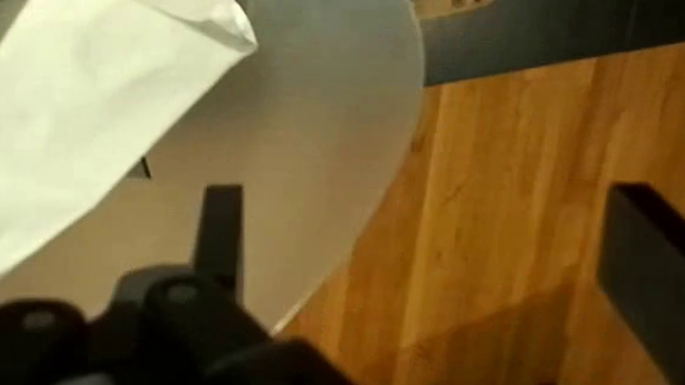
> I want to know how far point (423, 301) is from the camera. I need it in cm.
Approximately 235.2 centimeters.
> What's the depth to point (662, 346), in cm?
Approximately 14.9 centimeters.
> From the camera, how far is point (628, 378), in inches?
Approximately 128.4 inches.
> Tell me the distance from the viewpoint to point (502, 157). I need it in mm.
Approximately 2274 millimeters.
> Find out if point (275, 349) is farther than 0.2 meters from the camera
No.
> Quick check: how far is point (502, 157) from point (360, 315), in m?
Approximately 0.540 meters.
